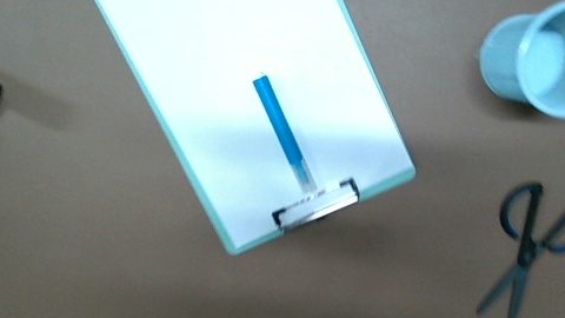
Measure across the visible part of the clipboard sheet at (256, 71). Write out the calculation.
Actual span ≈ 22.1 cm
Endpoints: (155, 115), (353, 29)
Span in the image = √((353 − 155)² + (115 − 29)²) = 216 px
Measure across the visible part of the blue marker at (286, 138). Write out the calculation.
Actual span ≈ 12.8 cm
Endpoints: (259, 77), (310, 191)
Span in the image = √((310 − 259)² + (191 − 77)²) = 125 px
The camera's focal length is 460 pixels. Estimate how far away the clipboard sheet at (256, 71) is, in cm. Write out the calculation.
Distance = focal length × actual span ÷ span in the image = 460 × 22.1 ÷ 216 = 47.1 cm
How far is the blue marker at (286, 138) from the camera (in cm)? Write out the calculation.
Distance = focal length × actual span ÷ span in the image = 460 × 12.8 ÷ 125 = 47.1 cm
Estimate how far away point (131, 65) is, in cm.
46.7
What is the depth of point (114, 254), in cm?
51.5
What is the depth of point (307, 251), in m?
0.502
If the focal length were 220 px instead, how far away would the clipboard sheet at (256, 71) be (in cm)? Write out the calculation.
Distance = focal length × actual span ÷ span in the image = 220 × 22.1 ÷ 216 = 22.5 cm
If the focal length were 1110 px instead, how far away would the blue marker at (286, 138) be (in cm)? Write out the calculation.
Distance = focal length × actual span ÷ span in the image = 1110 × 12.8 ÷ 125 = 113.7 cm
